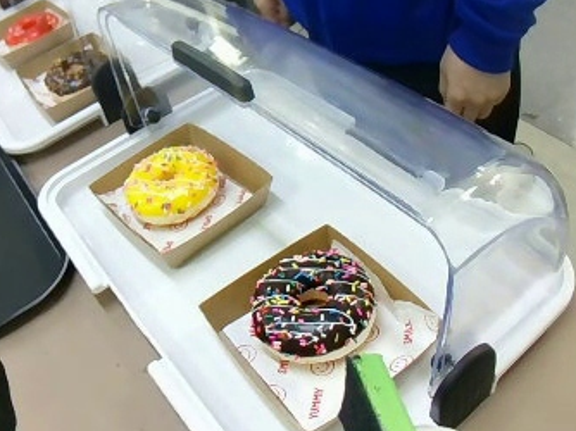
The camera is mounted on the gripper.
Can you tell how far the shallow cardboard box at (x=237, y=166) is from the camera, in inches? Number only.
23.5
For a two-finger grasp, how wide is the dark sprinkled donut at (x=313, y=307), in inches? Number only.
3.5
Straight-line distance, the dark sprinkled donut at (x=313, y=307) to the shallow cardboard box at (x=237, y=166), in inches? Number only.
7.6
